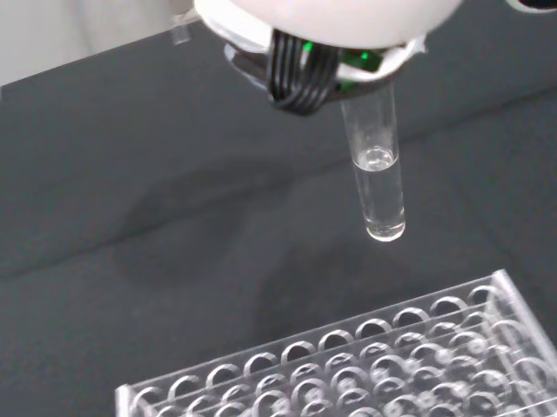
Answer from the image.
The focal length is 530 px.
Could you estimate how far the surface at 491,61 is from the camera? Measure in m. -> approx. 0.576 metres
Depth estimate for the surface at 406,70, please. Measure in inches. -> approx. 23.2 inches
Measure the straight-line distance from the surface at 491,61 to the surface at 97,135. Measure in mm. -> approx. 441 millimetres
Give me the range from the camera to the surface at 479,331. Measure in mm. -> approx. 386 millimetres
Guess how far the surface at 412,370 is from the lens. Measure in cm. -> approx. 37.7 centimetres
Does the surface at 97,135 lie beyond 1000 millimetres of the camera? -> no
